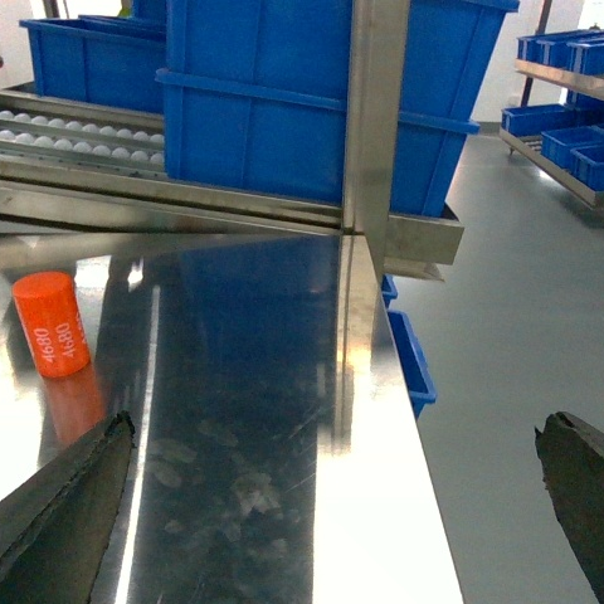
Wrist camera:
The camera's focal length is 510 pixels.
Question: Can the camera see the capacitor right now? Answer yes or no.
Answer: yes

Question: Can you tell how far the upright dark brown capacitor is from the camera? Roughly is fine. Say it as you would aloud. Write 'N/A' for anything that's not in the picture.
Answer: N/A

